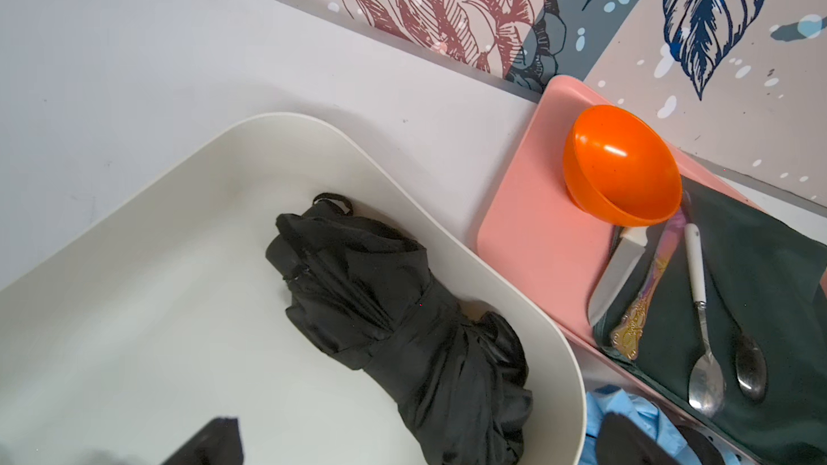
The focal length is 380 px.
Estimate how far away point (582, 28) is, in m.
0.41
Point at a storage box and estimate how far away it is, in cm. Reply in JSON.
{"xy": [148, 295], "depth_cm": 23.6}
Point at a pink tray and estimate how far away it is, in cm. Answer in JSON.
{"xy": [525, 230], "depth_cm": 34.1}
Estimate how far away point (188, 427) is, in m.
0.22
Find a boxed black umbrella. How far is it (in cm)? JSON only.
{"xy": [400, 331], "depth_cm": 21.3}
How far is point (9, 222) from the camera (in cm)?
23.4
